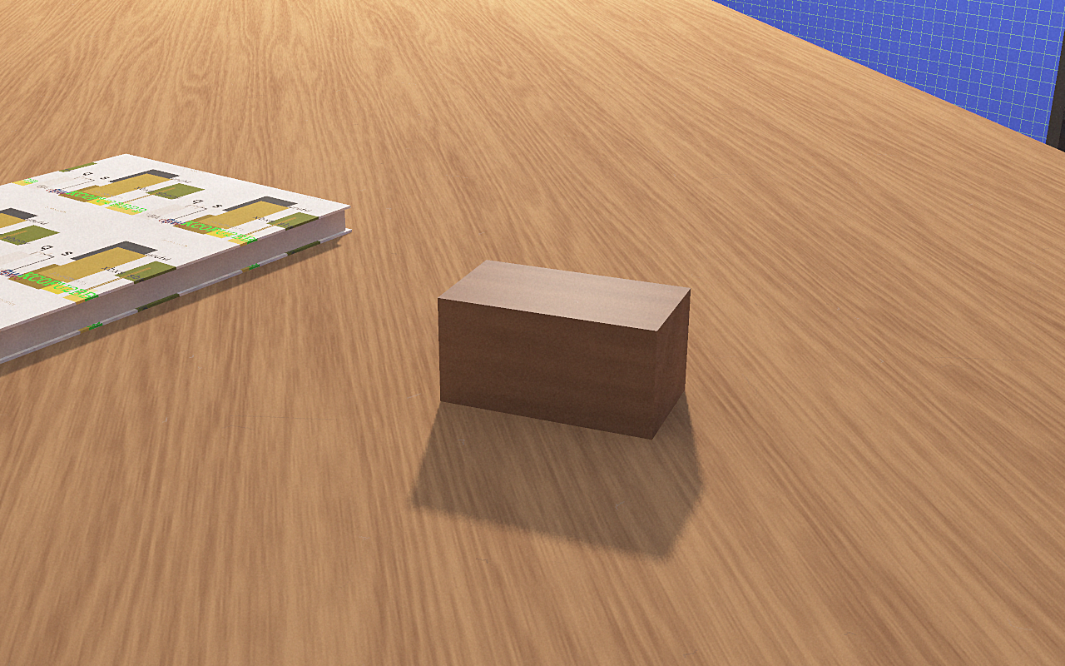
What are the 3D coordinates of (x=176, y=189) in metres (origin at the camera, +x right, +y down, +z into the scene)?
(-0.151, -0.061, 0.526)

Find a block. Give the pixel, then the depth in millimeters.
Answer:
(564, 346), 343 millimeters

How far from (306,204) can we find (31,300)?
0.13m

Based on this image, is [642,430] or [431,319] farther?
[431,319]

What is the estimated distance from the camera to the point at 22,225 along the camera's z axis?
48.1 cm

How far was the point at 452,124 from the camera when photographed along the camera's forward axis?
2.246 ft

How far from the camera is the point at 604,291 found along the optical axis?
1.171 ft

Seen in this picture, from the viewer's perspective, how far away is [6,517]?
0.999 ft

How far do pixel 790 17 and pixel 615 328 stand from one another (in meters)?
3.03

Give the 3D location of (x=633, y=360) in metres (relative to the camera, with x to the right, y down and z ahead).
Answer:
(0.027, 0.007, 0.336)

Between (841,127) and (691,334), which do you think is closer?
(691,334)

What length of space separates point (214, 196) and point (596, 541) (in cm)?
28.8

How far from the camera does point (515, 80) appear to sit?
79.7cm

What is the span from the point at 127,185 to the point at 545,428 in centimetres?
27.0

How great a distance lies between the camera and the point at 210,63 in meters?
0.84

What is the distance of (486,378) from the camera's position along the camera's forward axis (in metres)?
0.36

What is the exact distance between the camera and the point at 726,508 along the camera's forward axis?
0.31 metres
